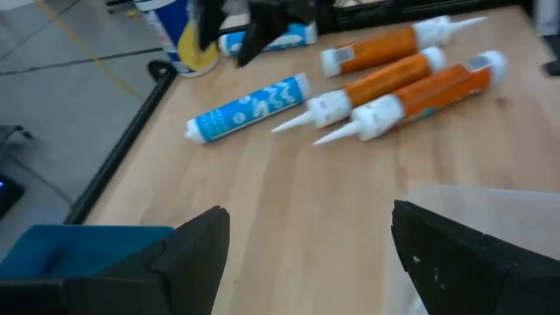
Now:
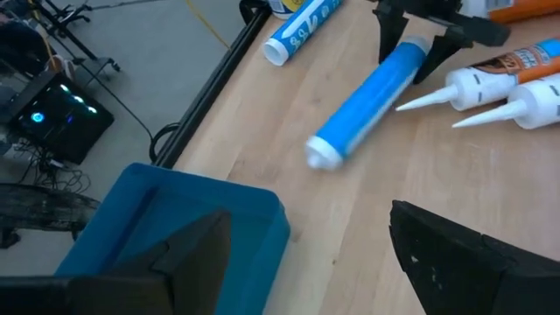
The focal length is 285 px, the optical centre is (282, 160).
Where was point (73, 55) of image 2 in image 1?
out of view
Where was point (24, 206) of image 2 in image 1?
out of view
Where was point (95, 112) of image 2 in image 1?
[2, 185]
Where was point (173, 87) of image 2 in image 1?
[95, 148]
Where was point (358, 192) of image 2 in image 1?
[253, 216]
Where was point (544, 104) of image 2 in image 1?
[368, 123]
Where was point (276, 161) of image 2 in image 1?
[182, 201]
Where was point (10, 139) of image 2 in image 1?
out of view
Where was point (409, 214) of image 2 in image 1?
on the gripper
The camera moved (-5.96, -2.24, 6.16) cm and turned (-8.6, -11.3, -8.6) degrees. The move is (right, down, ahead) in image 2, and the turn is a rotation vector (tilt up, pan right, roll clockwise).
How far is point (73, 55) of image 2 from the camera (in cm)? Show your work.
Match in image 1: out of view, so can't triangulate
Estimated depth: about 294.2 cm
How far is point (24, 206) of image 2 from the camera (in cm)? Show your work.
Match in image 1: out of view, so can't triangulate
Estimated depth: about 135.8 cm
